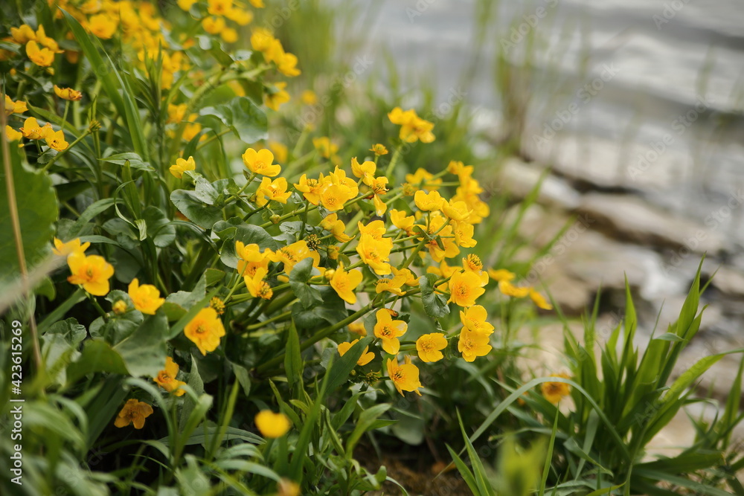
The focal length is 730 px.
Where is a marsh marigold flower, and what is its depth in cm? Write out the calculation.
Position in the image: (205, 330)
Endpoints: (204, 354), (207, 308)
Size in pixels = √((207 - 204)² + (354 - 308)²) = 46 px
Physical size ≈ 3.2 cm
Depth = focal length · physical size / size in pixels = 730 · 3.2 / 46 = 50.8 cm
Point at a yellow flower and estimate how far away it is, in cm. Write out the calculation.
Position in the image: (294, 255)
Endpoints: (268, 256), (318, 253)
Size in pixels = √((318 - 268)² + (256 - 253)²) = 50 px
Physical size ≈ 3.7 cm
Depth = focal length · physical size / size in pixels = 730 · 3.7 / 50 = 54.0 cm
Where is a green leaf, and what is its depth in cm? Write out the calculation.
Position in the image: (111, 84)
Endpoints: (63, 10), (146, 158)
Size in pixels = √((146 - 63)² + (158 - 10)²) = 170 px
Physical size ≈ 14.7 cm
Depth = focal length · physical size / size in pixels = 730 · 14.7 / 170 = 63.1 cm
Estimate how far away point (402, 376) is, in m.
0.563
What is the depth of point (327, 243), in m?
0.581
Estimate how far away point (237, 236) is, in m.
0.564
